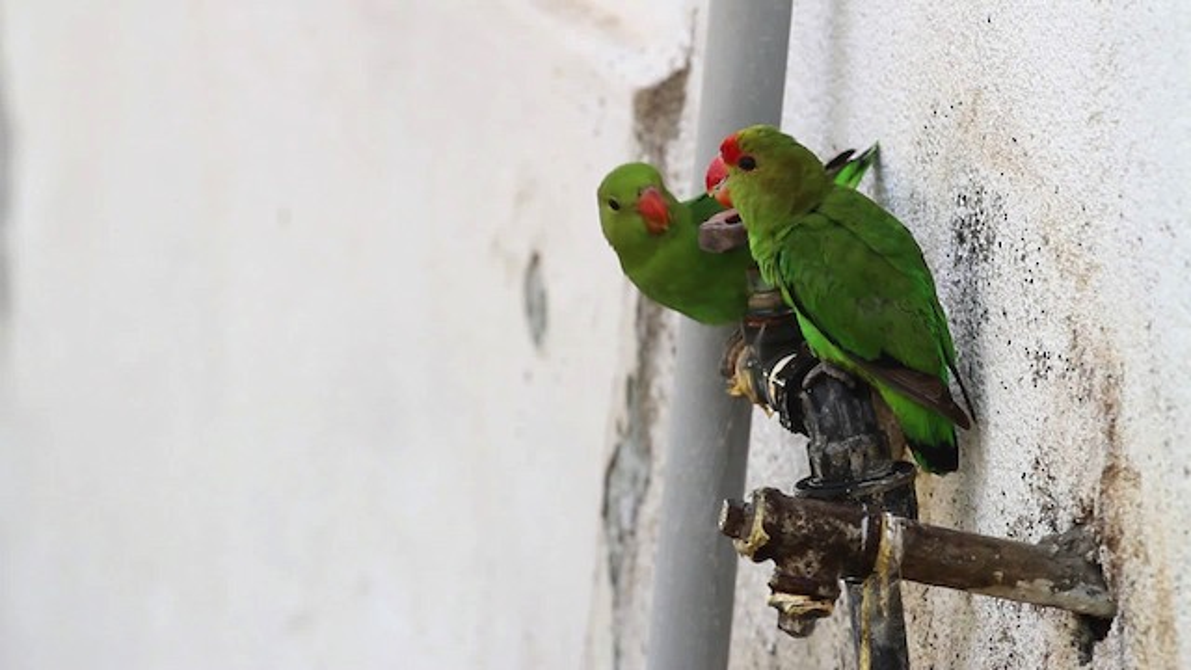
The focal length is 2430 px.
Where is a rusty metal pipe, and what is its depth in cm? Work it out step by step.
Position in the image: (910, 553)
Endpoints: (721, 520), (1108, 590)
Size in the image = √((1108 − 721)² + (590 − 520)²) = 393 px
Real size ≈ 15.5 cm
Distance = focal length × real size / size in the image = 2430 × 15.5 / 393 = 95.8 cm
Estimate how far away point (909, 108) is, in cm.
117.4
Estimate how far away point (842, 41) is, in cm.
128.3
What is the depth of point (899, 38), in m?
1.188
